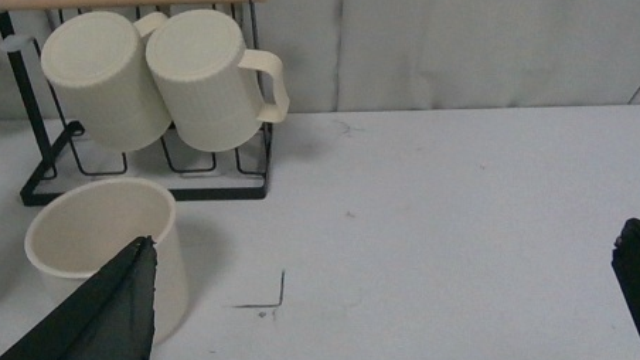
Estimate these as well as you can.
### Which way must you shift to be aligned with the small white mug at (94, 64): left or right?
left

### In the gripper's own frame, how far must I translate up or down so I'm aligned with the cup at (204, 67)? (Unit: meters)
0.111m down

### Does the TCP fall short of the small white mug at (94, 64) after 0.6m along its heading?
no

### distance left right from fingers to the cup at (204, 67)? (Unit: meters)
0.092m left

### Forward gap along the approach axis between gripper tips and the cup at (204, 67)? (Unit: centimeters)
30.4cm

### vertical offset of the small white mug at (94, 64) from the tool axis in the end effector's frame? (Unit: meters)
0.109m down

